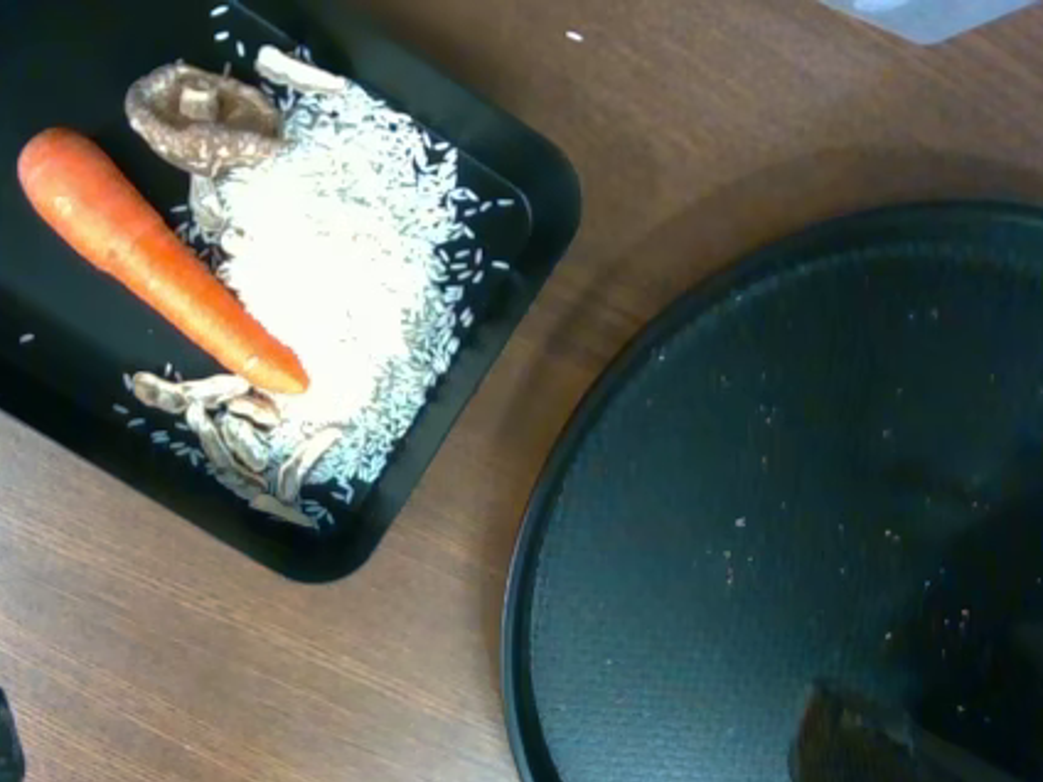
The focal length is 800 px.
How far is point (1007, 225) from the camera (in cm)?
32.9
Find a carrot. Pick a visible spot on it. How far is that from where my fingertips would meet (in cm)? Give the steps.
Where the fingertips would meet: at (405, 727), depth ~ 9.5 cm
Carrot: at (84, 197), depth ~ 28.8 cm
Forward = object depth - fingertip depth = 28.8 - 9.5 = 19.3 cm
Right of the fingertips ~ -11.8 cm
Down from the fingertips ~ -12.3 cm
Straight-line distance = sqrt(forward**2 + right**2 + down**2) = sqrt(19.3**2 + (-11.8)**2 + (-12.3)**2) = 25.7 cm
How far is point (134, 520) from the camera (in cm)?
33.6
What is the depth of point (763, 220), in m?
0.334
